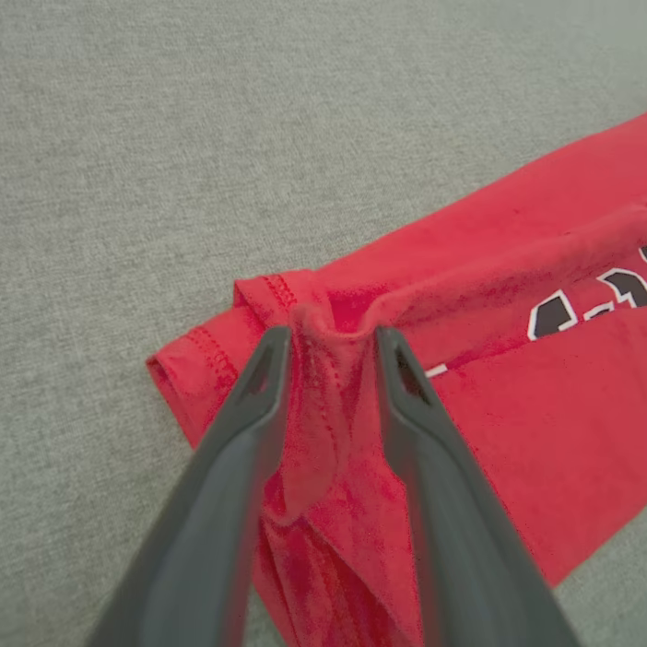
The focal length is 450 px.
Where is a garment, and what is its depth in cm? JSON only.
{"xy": [592, 381], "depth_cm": 19.0}
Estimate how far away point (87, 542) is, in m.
0.122
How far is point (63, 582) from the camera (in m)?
0.117
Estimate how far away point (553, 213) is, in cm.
21.8
